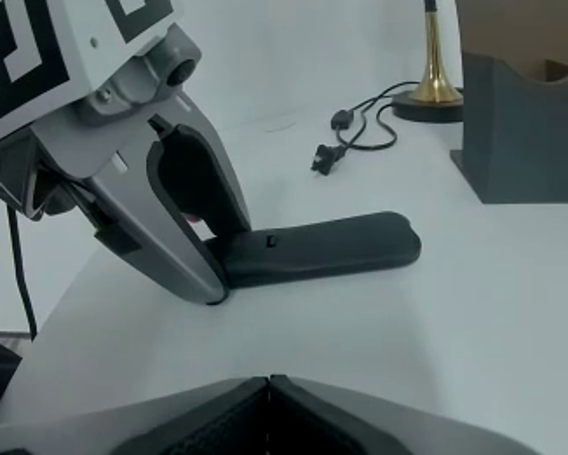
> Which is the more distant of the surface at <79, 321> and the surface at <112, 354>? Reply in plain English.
The surface at <79, 321>, I'd say.
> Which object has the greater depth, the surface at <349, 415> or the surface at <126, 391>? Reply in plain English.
The surface at <126, 391>.
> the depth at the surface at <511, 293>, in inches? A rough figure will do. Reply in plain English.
Roughly 4 inches.
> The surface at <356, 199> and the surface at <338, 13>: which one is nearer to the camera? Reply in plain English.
That's the surface at <356, 199>.
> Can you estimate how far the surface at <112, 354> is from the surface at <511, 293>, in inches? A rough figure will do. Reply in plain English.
Roughly 9 inches in a straight line.
